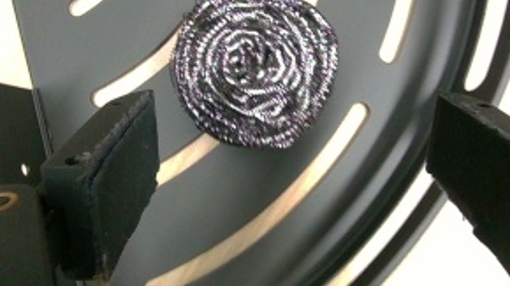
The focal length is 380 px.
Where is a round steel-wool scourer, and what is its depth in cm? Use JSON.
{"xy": [254, 64], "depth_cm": 12.2}
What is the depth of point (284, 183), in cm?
15.9
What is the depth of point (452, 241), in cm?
15.7
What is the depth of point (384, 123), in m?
0.162
